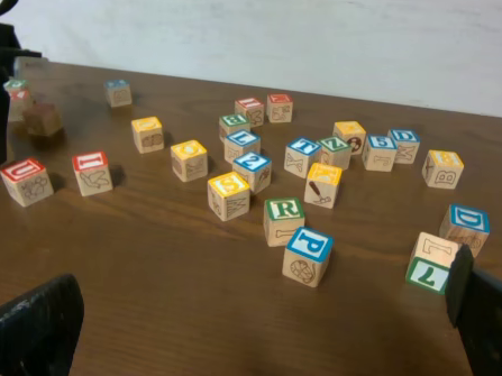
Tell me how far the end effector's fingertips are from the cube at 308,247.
The cube at 308,247 is 0.188 metres away.
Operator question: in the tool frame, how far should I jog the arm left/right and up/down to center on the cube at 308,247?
Shift 0.035 metres right and 0.097 metres down.
